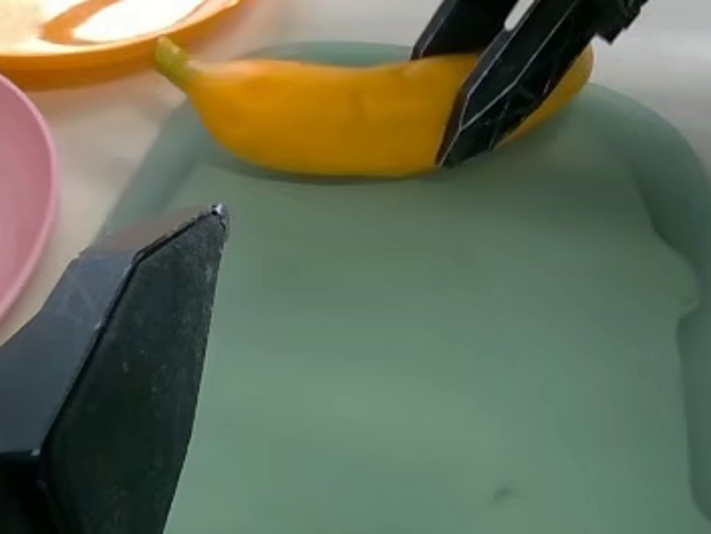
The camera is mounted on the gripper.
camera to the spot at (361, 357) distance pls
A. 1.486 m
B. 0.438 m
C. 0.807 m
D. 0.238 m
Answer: D
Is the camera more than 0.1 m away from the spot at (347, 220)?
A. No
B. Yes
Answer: B
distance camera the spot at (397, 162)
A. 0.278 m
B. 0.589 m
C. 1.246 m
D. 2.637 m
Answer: A
